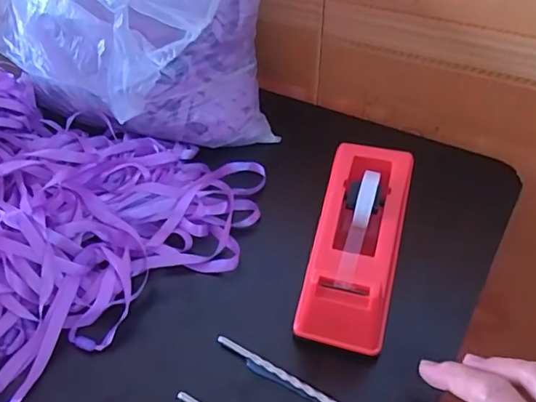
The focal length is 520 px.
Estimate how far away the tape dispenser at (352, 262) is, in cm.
38.8
